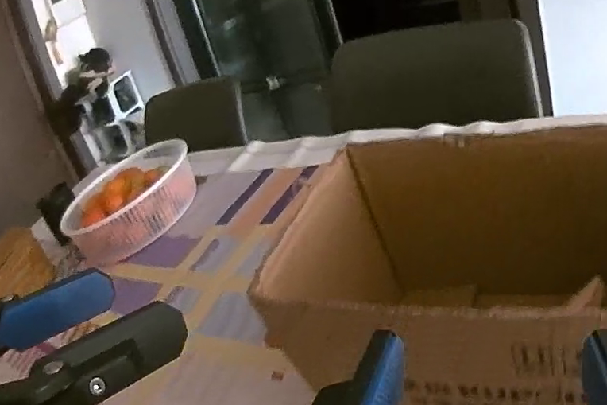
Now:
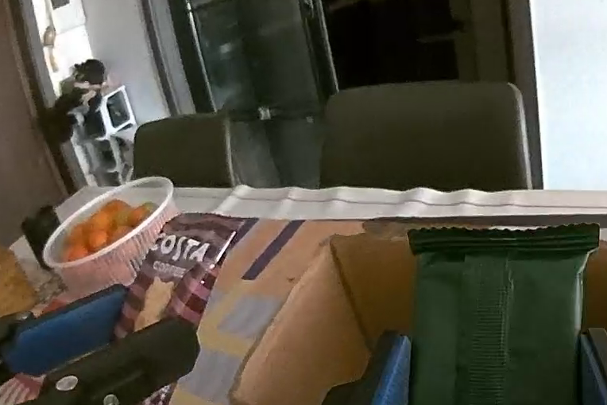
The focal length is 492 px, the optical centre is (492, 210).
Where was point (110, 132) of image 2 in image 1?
[119, 117]
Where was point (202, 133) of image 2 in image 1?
[212, 96]
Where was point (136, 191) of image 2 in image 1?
[149, 159]
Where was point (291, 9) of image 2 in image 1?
out of view
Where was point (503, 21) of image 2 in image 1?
out of view
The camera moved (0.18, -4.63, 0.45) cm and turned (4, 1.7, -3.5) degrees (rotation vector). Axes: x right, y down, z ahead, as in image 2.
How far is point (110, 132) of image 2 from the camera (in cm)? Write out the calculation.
Match in image 1: (119, 117)
Lens distortion: too large to triangulate
Depth by eye ≈ 166.4 cm
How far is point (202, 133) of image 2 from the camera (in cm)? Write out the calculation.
Match in image 1: (212, 96)
Lens distortion: too large to triangulate
Depth by eye ≈ 83.6 cm
